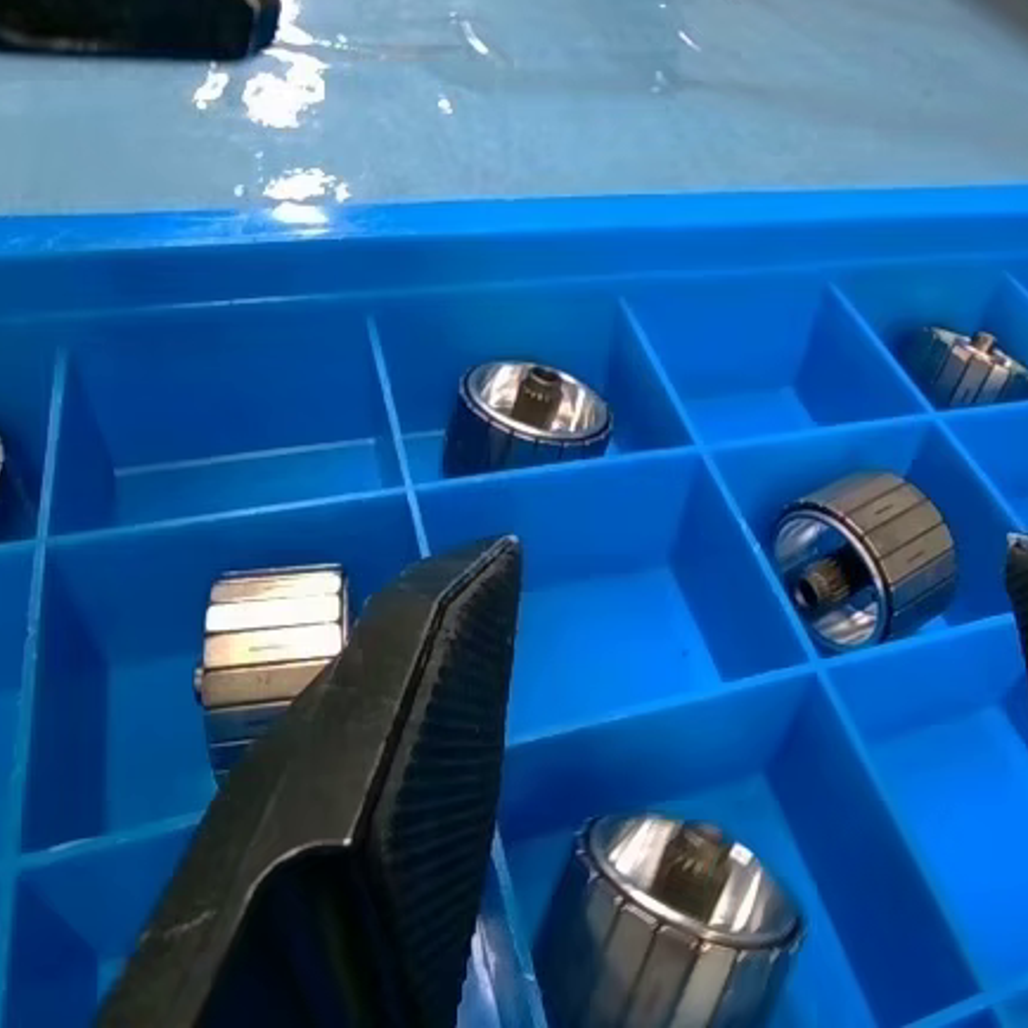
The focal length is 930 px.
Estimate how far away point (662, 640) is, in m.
0.182
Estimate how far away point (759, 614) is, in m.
0.162
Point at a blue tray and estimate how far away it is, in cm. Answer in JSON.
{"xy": [299, 429], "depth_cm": 19.5}
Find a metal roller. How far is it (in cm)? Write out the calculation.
Pixel: (669, 927)
Opposite edges: (545, 921), (801, 921)
Apparent size = 801 - 545 = 256 px
Actual size ~ 3.5 cm
Distance from the camera = focal length * actual size / apparent size = 930 * 3.5 / 256 = 12.7 cm
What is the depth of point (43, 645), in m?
0.130
